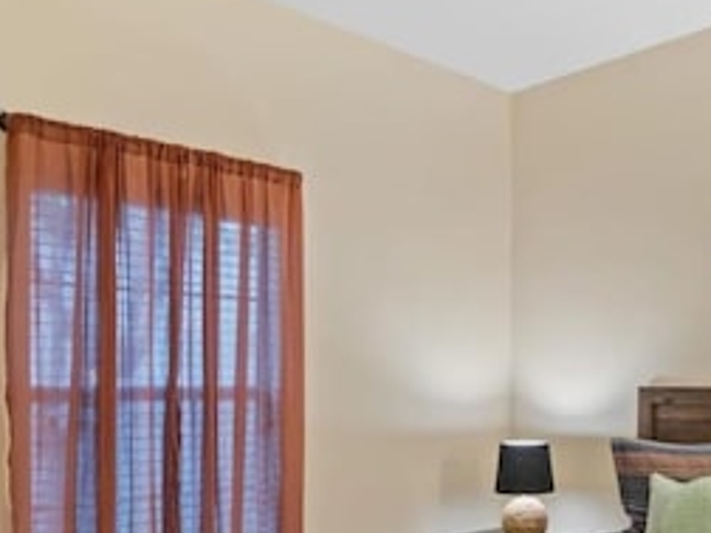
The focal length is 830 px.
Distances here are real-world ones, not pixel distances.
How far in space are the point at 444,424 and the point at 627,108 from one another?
1.76 m

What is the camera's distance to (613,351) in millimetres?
3785

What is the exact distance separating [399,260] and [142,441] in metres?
1.42

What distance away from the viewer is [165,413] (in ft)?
10.5

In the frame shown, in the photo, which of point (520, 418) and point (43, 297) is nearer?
point (43, 297)

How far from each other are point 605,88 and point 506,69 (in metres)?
0.51

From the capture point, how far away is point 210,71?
3.56 metres

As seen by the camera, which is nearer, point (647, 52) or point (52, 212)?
point (52, 212)

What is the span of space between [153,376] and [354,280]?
1001 millimetres

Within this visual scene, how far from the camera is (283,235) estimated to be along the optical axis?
3.55 metres

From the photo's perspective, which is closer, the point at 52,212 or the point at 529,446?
the point at 52,212

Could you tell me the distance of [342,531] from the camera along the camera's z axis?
3663mm

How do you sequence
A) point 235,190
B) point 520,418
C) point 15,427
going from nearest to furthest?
point 15,427 < point 235,190 < point 520,418

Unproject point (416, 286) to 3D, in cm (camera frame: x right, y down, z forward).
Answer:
(30, 10, 404)

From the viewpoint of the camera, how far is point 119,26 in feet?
11.1

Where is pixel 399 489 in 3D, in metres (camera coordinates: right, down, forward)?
(0.21, 1.04, 3.85)

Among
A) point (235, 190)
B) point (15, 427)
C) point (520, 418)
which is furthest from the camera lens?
point (520, 418)

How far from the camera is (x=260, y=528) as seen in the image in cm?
337

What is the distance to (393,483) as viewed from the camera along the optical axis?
384 centimetres

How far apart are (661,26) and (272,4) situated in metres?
1.63

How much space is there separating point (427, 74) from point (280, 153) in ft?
3.14

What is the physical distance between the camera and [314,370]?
12.0 ft

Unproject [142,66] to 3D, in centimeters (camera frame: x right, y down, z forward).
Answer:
(-71, -69, 341)
